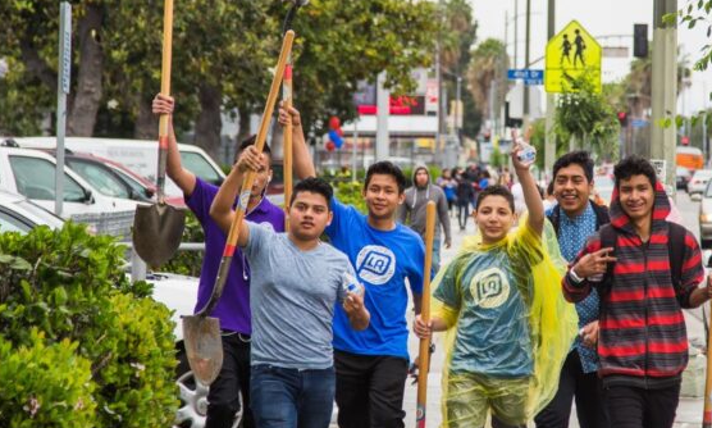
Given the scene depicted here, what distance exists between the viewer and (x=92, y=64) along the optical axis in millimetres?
28676

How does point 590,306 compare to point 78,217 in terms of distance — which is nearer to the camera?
point 590,306

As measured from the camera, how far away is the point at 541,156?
4801 cm

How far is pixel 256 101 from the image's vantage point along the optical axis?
35.2 m

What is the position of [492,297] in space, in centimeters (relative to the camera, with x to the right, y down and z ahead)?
(59, 36, 717)

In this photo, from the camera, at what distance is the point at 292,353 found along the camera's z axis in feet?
22.6

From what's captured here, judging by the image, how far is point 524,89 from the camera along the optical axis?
26675 millimetres

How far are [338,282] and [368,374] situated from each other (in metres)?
0.66

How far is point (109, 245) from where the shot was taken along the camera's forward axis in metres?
6.49

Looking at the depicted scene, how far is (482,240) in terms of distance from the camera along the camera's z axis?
24.1 ft

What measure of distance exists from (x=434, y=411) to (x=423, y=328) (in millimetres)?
4967

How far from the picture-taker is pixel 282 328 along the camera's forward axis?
6.90 m

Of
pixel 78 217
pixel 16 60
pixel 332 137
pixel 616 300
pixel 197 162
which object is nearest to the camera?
pixel 616 300

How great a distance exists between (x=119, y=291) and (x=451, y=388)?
1500 millimetres

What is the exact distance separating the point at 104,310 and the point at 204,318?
32.4 inches

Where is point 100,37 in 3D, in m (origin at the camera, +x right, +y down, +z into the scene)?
(-4.25, -2.93, 28.07)

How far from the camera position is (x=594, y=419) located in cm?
772

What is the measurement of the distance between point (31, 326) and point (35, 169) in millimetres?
14726

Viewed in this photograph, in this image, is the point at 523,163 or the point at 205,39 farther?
the point at 205,39

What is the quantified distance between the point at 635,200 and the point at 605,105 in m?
25.8

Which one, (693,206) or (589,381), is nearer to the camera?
(589,381)

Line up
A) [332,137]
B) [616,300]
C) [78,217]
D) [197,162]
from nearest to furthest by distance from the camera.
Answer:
[616,300], [78,217], [197,162], [332,137]

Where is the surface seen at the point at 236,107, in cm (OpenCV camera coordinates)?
(-285, -255, 3991)
